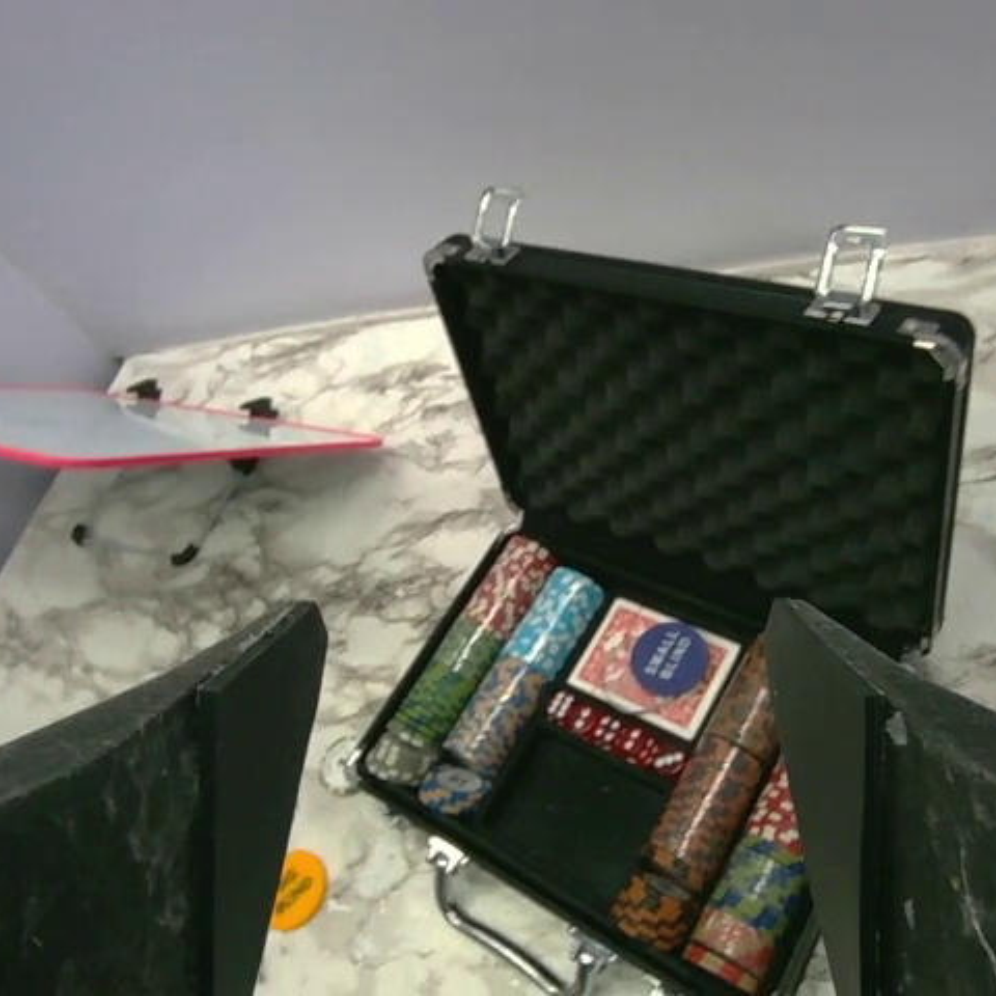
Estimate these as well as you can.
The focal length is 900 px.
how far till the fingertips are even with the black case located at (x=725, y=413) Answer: 25.3cm.
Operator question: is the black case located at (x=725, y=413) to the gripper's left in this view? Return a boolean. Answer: False
